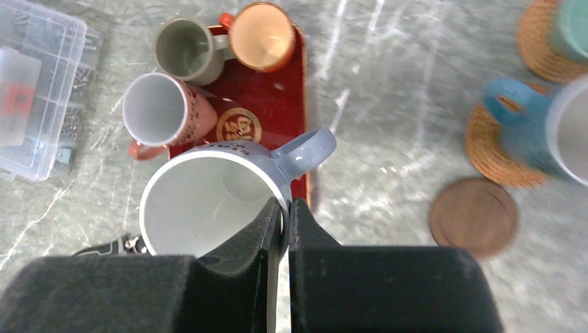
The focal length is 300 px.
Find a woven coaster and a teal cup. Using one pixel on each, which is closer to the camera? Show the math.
Woven coaster: at (485, 163), depth ~ 31.7 cm
Teal cup: at (572, 28), depth ~ 27.5 cm
Comparison: 27.5 < 31.7
Closer to the camera: teal cup
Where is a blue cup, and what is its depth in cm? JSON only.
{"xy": [548, 128], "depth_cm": 21.2}
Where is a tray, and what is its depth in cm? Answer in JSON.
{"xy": [295, 83], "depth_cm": 34.6}
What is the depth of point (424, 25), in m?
0.32
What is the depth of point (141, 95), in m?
0.29
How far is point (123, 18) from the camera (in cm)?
37.8
